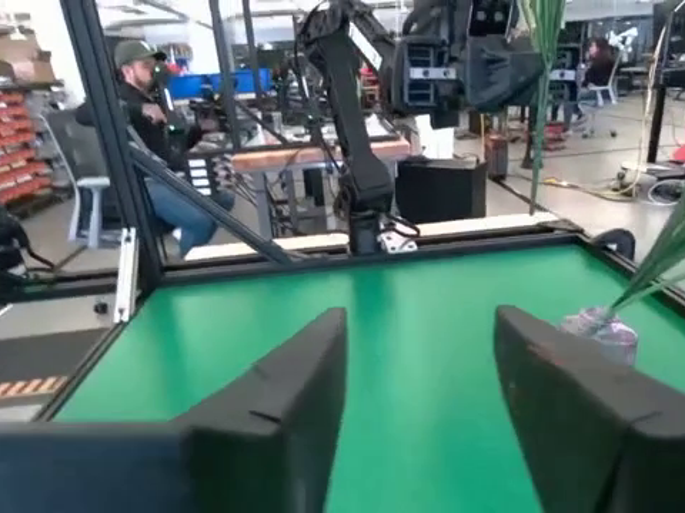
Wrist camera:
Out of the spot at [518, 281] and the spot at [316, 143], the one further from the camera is the spot at [316, 143].
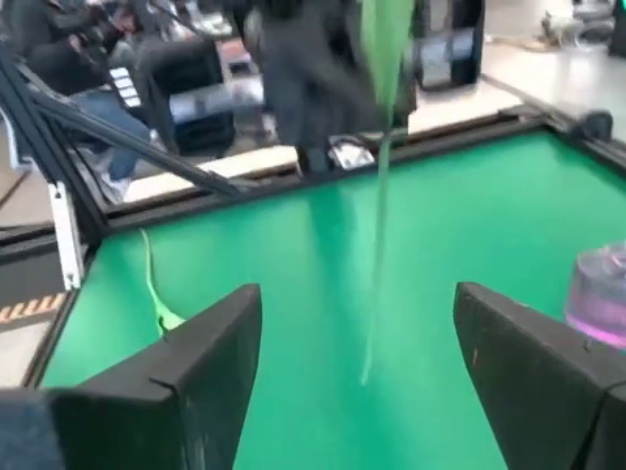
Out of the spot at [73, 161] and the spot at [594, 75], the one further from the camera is the spot at [594, 75].
